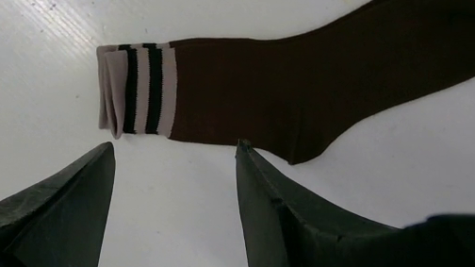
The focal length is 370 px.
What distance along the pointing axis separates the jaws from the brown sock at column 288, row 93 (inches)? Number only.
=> 4.4
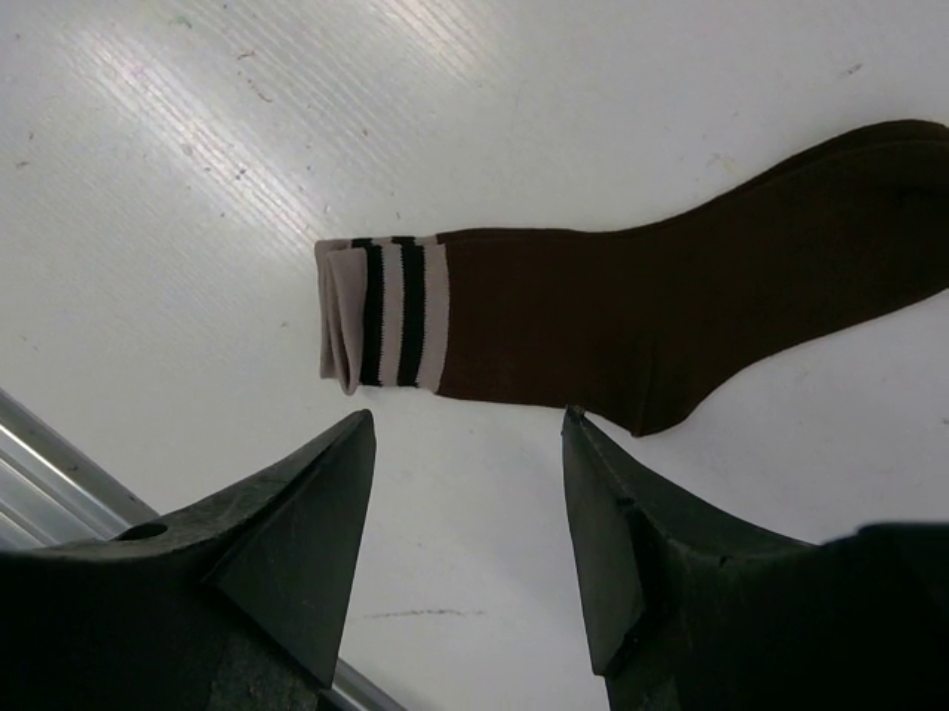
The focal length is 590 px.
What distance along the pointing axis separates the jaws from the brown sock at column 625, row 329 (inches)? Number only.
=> 4.2
